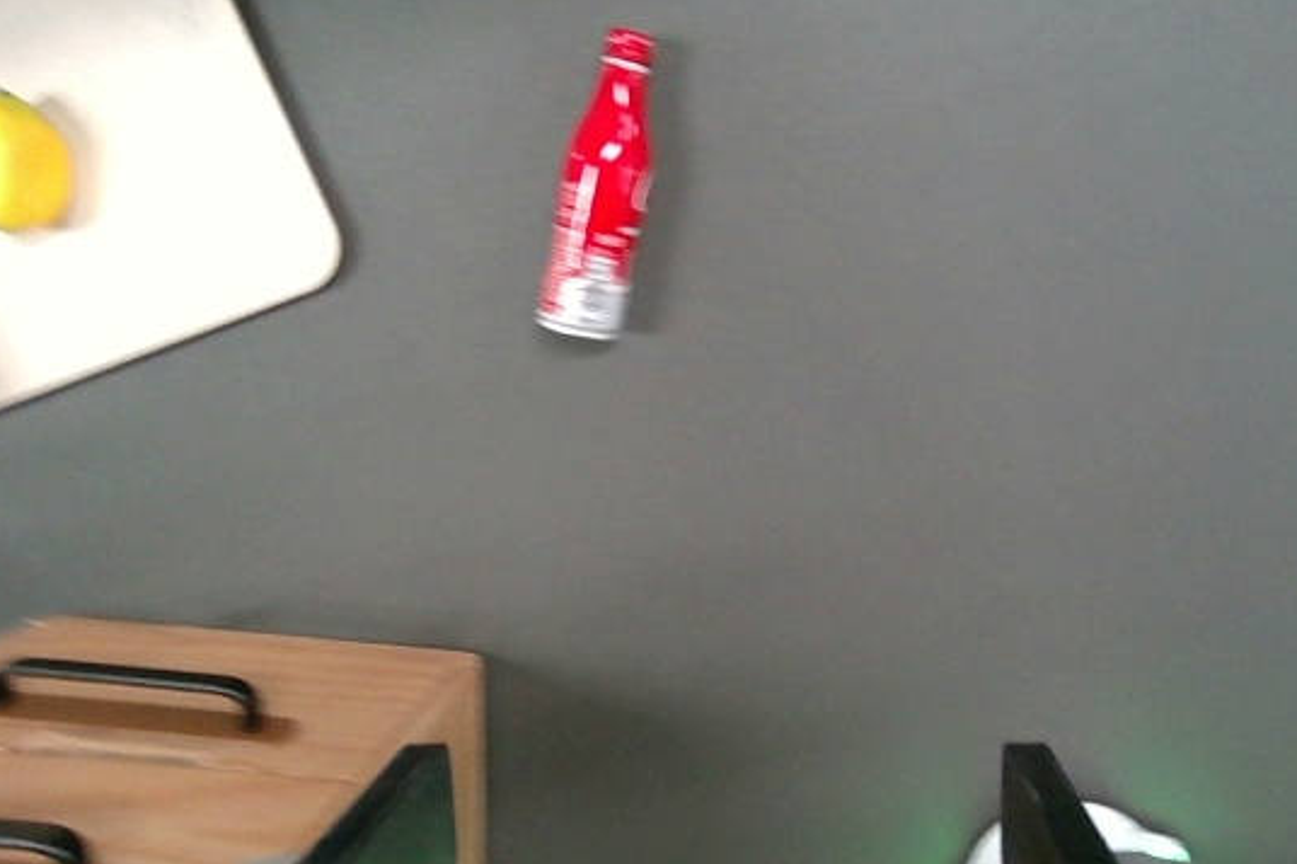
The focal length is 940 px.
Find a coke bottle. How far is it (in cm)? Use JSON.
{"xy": [584, 294], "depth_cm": 57.5}
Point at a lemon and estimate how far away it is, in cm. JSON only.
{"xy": [30, 156], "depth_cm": 57.5}
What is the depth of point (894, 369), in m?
0.633
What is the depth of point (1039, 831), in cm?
11.3
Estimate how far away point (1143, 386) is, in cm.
63.2
